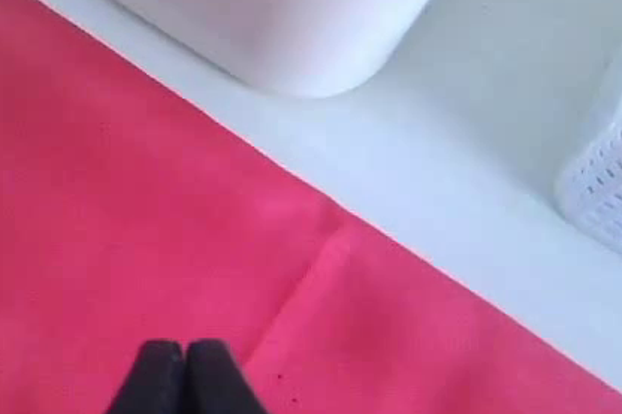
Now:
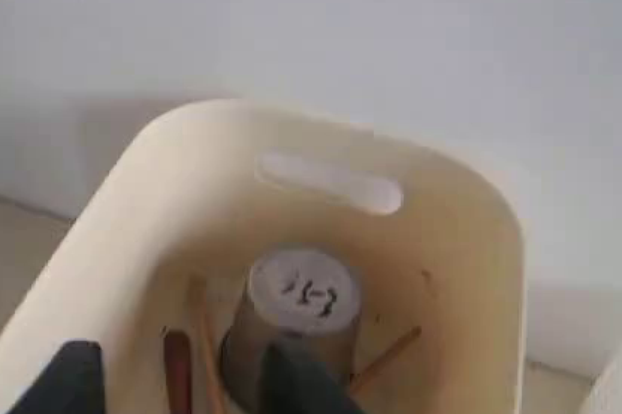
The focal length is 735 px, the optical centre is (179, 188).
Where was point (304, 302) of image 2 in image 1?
out of view
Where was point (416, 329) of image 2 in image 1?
out of view
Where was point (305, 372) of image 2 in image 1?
on the gripper
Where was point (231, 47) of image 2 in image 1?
out of view
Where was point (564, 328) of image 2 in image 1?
out of view
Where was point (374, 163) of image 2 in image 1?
out of view
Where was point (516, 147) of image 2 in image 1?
out of view
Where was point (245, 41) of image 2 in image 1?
out of view
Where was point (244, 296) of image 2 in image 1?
out of view
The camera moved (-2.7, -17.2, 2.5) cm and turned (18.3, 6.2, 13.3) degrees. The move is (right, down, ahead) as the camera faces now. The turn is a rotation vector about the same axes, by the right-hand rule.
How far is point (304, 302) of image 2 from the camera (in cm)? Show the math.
Match in image 1: out of view, so can't triangulate
Depth by eye ≈ 35.5 cm
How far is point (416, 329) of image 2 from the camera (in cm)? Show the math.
Match in image 1: out of view, so can't triangulate
Depth by eye ≈ 40.5 cm
